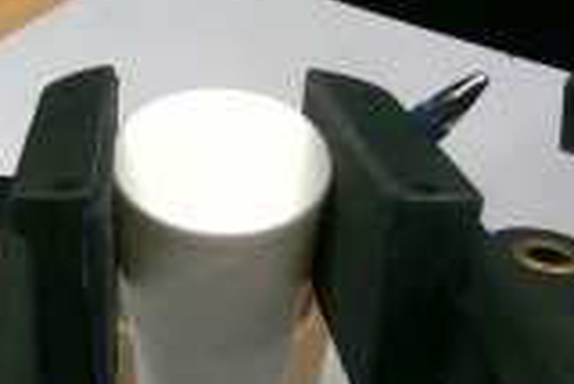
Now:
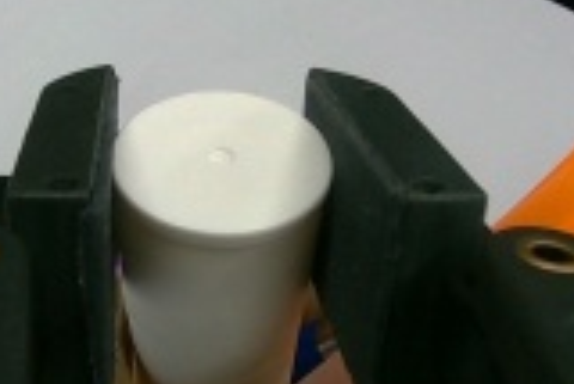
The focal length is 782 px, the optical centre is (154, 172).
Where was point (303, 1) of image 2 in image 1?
[262, 78]
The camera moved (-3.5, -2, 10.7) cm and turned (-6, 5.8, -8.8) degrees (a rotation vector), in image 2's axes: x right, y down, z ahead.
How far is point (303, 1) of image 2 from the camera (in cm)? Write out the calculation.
In image 1: (262, 78)
Lens distortion: small
Without the rotation = (262, 78) rotated by (6, -5.8, 8.8) degrees = (203, 7)
Shift in x = 203 - 303 = -100 px
Pixels from centre = 203 - 154 = 49 px
Depth = (focal length * move right - pixels from centre * move ahead) / shift = (782 * (-3.5) - 49 * 10.7) / (-100) = (-2737 - 524.3) / (-100) = -3261.3 / (-100) = 32.6 cm
